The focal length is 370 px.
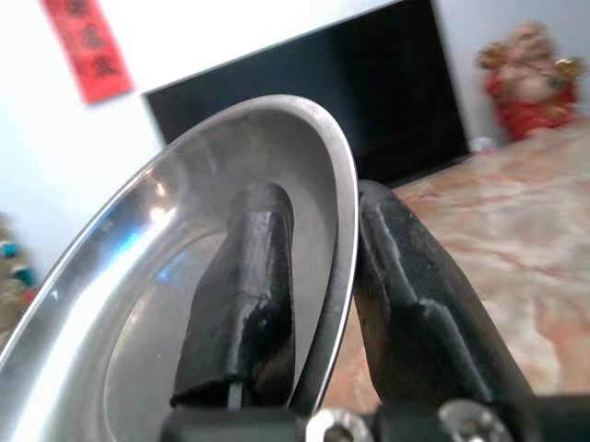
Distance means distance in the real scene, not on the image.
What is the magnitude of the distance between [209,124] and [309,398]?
0.150 meters

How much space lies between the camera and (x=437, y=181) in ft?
2.972

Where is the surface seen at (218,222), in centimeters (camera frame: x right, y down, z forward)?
(-4.0, 0.2, 19.1)

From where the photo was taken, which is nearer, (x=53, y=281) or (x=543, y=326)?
(x=53, y=281)

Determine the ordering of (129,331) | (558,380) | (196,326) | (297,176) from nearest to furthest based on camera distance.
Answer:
(196,326), (297,176), (129,331), (558,380)

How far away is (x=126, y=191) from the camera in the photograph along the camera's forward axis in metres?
0.215

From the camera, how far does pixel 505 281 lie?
0.417 meters

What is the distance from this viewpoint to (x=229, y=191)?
18.8cm

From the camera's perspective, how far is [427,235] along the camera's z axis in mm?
73

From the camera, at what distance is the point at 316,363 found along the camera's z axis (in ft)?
0.218

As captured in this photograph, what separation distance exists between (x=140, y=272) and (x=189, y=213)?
0.043 meters

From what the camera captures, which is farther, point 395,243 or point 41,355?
point 41,355

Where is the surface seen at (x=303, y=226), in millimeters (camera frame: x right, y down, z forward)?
(3, 3, 128)

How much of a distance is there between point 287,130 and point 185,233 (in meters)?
0.094

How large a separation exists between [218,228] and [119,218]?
0.069m

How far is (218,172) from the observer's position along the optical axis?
19.2 cm

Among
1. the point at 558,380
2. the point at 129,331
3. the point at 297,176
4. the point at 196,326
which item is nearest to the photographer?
the point at 196,326

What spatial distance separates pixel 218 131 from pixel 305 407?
0.146 meters

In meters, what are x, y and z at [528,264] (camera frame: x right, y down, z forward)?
(0.274, 0.055, 0.431)

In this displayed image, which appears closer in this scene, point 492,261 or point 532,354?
point 532,354

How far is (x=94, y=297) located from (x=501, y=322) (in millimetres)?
352

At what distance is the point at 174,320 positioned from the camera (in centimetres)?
17.1

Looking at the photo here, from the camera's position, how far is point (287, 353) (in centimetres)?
6.6
